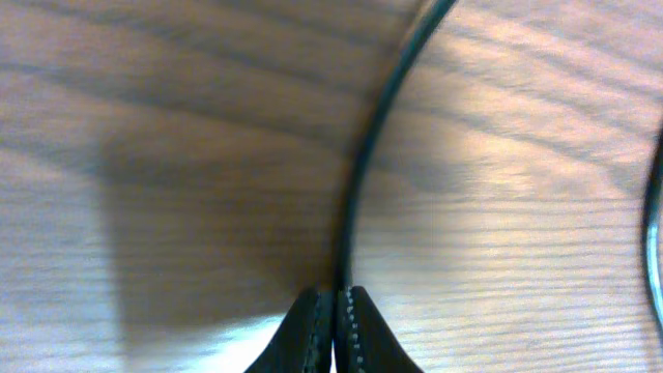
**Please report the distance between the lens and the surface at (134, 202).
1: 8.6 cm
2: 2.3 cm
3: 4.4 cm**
1: 8.6 cm

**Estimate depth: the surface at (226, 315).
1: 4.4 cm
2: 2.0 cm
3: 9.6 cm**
3: 9.6 cm

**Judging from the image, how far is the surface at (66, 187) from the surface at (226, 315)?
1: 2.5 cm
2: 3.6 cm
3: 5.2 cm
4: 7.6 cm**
3: 5.2 cm

